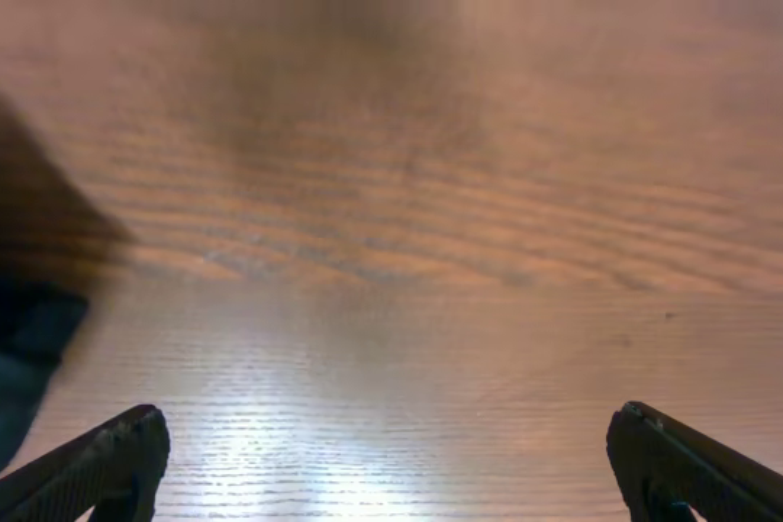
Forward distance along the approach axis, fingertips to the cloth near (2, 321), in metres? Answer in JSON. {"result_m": 0.085}
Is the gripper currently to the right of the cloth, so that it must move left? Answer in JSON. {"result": true}
